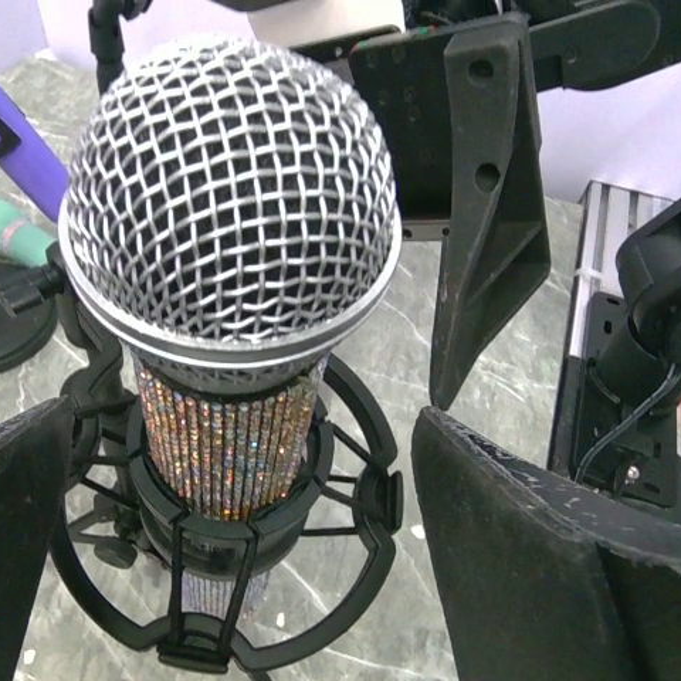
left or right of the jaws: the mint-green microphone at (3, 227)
Left

